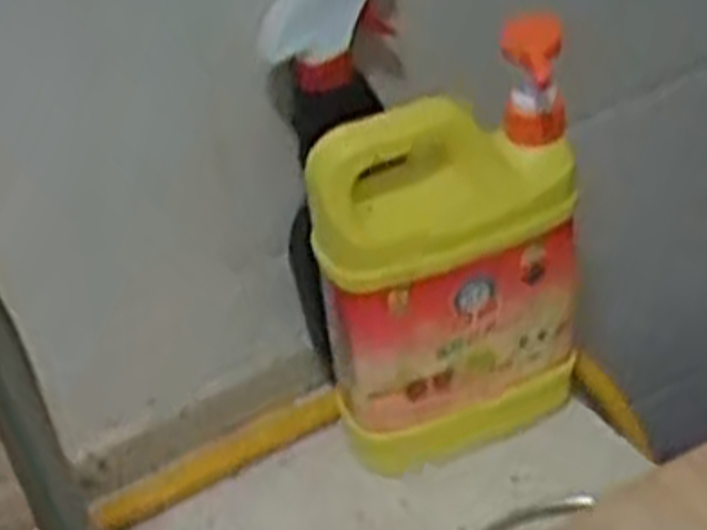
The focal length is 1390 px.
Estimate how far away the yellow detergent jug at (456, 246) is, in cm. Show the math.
Edges: (506, 21), (549, 412)
Actual size ≈ 22.3 cm
Apparent size = sqrt((549 - 506)^2 + (412 - 21)^2) = 393 px
Distance = focal length * actual size / apparent size = 1390 * 22.3 / 393 = 78.9 cm
